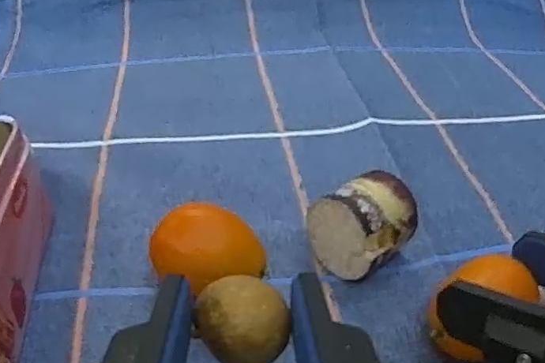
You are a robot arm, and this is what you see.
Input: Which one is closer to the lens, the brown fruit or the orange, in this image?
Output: the brown fruit
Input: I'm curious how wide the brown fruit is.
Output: 0.026 m
